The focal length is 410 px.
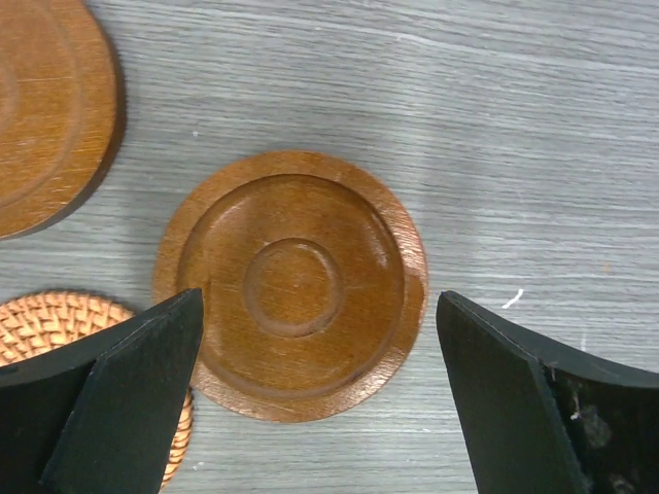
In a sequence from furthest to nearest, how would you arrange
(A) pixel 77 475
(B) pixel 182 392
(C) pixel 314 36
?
(C) pixel 314 36 → (B) pixel 182 392 → (A) pixel 77 475

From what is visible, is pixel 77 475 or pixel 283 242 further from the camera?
pixel 283 242

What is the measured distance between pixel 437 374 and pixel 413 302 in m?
0.040

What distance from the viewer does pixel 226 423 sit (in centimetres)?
17.3

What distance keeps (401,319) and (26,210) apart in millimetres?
149

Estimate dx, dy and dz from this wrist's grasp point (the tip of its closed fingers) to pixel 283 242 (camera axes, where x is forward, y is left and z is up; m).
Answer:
(0.015, 0.014, 0.022)

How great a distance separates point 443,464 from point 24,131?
0.727ft

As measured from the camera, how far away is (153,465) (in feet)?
0.356

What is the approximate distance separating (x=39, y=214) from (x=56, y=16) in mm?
71

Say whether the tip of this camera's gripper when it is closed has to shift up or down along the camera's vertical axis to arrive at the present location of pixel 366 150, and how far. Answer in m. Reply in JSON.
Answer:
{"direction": "up", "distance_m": 0.060}

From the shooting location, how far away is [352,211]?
16.4 centimetres

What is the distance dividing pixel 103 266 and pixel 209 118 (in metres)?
0.073

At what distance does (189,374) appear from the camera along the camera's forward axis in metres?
0.137

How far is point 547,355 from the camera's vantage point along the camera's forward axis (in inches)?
3.32

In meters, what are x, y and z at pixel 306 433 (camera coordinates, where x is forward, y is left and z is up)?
(0.177, 0.008, -0.080)

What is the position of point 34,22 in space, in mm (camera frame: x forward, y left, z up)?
(144, 104, 82)

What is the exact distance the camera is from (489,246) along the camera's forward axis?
17.9 cm

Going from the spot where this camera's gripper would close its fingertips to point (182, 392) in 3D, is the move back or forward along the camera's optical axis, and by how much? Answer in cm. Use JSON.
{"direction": "back", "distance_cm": 1.9}

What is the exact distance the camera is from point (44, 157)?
0.483 ft

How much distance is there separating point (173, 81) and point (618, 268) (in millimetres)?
213

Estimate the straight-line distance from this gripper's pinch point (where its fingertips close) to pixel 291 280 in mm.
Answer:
22

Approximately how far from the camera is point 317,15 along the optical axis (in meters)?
0.163

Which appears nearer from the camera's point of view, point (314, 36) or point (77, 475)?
point (77, 475)

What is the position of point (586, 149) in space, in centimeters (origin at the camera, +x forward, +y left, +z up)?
(18.1, -11.9, 4.6)

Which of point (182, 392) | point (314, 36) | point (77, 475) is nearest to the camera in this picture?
point (77, 475)

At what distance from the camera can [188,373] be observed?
5.36 inches
